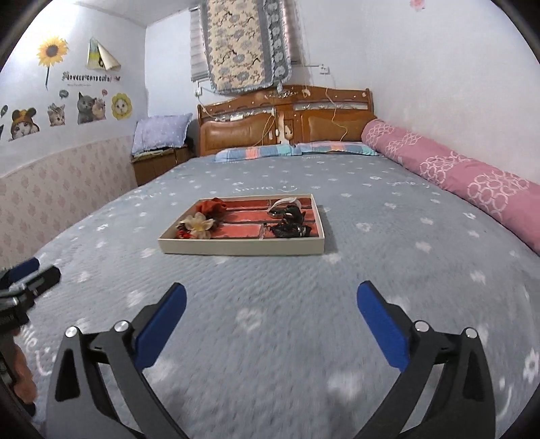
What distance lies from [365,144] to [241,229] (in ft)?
5.10

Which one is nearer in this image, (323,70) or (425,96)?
(425,96)

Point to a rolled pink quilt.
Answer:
(473, 182)

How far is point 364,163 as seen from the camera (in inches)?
44.06

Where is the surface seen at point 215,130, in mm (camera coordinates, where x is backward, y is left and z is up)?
(-1885, 553, 903)

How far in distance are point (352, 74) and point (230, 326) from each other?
231.4 cm

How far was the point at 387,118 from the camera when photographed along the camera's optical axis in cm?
146.0

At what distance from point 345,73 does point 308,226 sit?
2052 mm

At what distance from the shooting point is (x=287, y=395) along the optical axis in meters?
0.15

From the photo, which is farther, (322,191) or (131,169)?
(131,169)

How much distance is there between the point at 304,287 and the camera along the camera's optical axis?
0.29 meters

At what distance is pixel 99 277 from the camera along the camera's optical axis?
31.3 cm

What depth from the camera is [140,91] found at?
1.74 metres

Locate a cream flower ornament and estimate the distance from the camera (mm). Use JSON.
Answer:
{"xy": [199, 223], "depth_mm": 434}

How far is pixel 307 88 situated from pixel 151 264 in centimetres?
203.6

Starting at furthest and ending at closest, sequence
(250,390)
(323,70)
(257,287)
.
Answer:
(323,70), (257,287), (250,390)

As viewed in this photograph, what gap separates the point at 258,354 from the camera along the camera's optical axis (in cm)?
19.6

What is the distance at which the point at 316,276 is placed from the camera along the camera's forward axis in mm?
309

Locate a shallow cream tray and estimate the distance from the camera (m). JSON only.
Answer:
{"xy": [236, 248], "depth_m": 0.369}

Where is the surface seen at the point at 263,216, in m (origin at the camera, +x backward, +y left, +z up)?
(-0.525, 0.018, 0.013)
